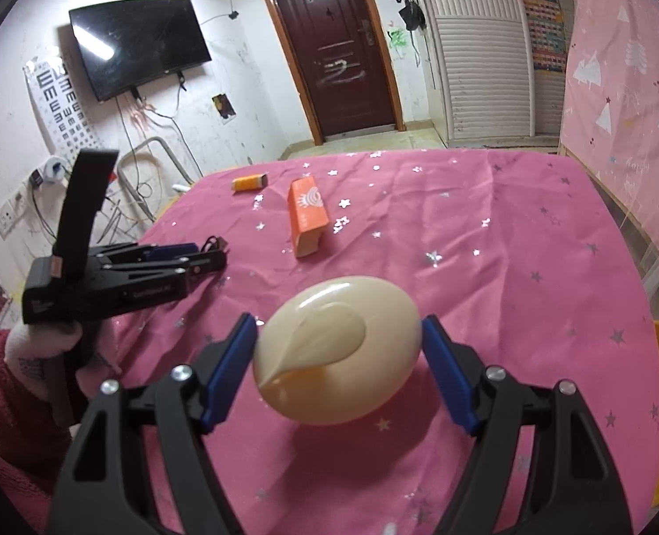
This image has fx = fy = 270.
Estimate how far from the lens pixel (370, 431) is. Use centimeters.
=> The camera is 10.9 centimeters from pixel (370, 431).
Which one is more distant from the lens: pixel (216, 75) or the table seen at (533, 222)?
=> I'd go with pixel (216, 75).
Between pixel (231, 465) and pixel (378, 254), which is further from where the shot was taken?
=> It's pixel (378, 254).
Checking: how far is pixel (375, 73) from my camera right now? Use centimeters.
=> Depth: 197.2 centimeters.
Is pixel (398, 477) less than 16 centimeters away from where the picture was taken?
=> yep
